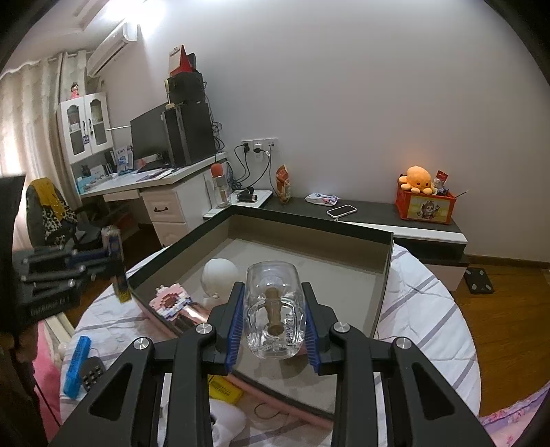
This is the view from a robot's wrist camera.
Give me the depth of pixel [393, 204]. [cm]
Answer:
about 113.0 centimetres
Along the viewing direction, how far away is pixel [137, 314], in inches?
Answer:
about 9.6 inches
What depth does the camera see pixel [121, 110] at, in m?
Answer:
about 1.438 metres
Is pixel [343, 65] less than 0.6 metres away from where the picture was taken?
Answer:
no
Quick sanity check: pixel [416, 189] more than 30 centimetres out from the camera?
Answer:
yes
